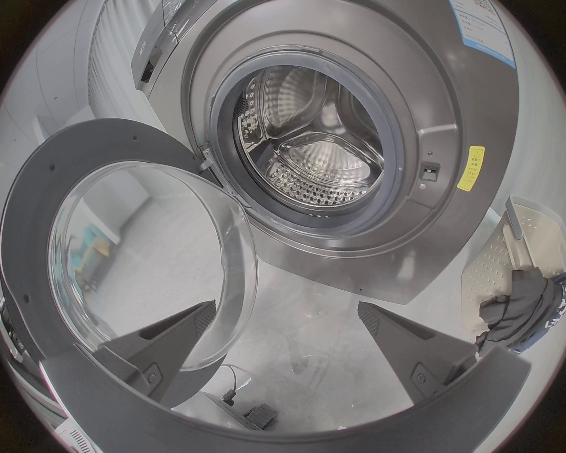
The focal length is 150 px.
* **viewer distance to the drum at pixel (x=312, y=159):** 50.6 cm
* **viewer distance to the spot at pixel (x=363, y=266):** 30.2 cm
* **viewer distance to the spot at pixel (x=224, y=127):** 22.7 cm
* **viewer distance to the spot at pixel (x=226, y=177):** 30.5 cm
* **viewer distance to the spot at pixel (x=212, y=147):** 25.0 cm
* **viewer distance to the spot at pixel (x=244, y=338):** 48.5 cm
